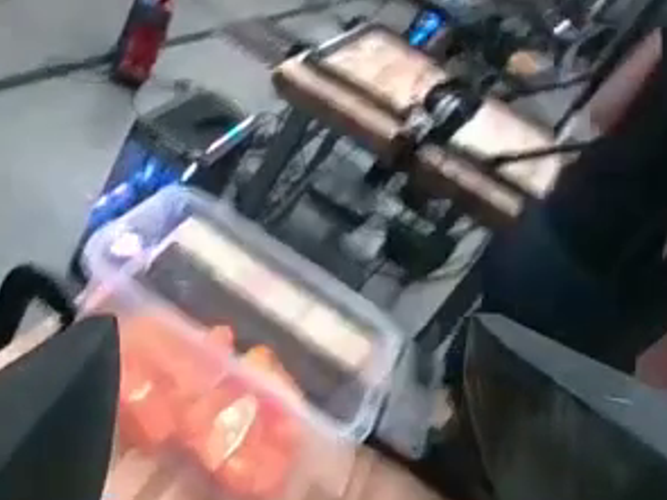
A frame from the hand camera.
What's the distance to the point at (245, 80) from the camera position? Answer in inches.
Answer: 153.1 in
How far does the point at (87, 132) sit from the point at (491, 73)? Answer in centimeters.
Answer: 162.9 cm
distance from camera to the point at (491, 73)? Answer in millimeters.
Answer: 1725 mm
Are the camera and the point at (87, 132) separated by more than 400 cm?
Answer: No
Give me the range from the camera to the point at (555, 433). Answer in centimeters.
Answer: 8.6 cm
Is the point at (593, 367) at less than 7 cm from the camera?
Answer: No
